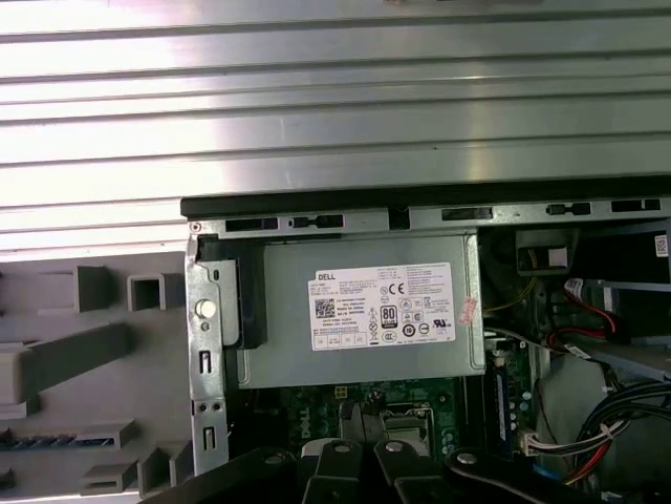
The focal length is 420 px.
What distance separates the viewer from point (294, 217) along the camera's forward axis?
213mm

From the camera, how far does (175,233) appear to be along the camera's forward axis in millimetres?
379

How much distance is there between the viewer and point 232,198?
0.212 m

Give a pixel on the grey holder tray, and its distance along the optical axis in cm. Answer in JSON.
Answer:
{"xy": [64, 356], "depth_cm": 28.0}

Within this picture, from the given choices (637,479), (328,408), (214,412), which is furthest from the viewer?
(637,479)

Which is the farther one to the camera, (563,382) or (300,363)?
(563,382)

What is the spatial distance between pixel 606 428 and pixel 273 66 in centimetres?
41.1

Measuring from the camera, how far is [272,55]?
38.4 centimetres

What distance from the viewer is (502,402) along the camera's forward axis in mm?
340

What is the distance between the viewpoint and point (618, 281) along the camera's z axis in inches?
10.78

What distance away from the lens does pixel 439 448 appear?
1.185 ft

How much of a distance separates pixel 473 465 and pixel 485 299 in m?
0.294

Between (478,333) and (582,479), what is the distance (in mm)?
200

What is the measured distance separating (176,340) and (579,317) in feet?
1.116

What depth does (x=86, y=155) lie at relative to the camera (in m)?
0.379

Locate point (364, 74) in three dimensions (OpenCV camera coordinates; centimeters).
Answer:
(2.8, -17.1, 38.6)

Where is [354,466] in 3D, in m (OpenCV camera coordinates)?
(0.005, 0.050, 0.098)

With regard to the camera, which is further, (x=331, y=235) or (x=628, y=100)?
(x=628, y=100)
